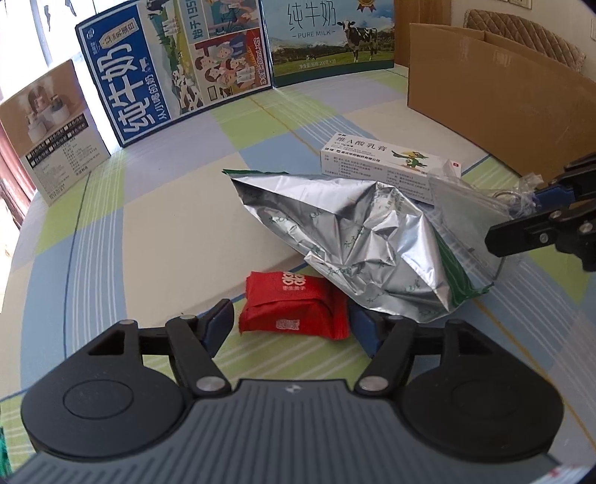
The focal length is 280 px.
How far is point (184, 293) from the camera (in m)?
0.19
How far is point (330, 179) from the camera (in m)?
0.16
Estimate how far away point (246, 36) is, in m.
0.35
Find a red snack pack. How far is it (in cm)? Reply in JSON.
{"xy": [294, 305], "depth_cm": 14.3}
